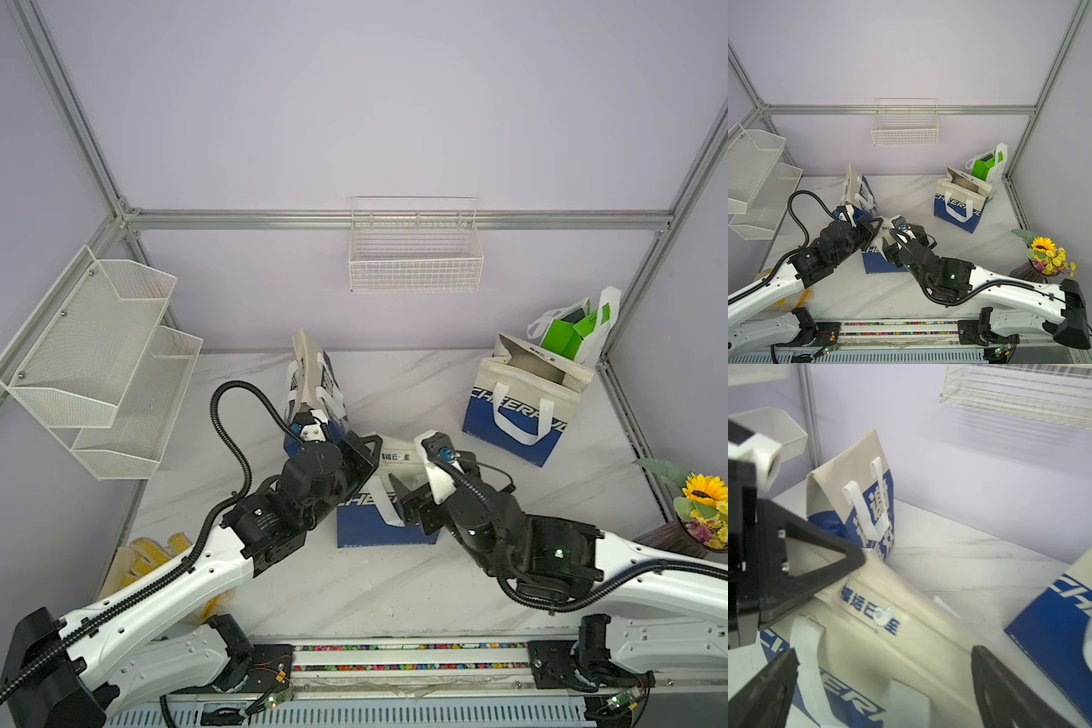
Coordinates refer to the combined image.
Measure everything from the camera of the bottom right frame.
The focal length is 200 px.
Q1. The bag @ 878,638: nearer than 0.98 inches to the end effector's fingertips?
A1. no

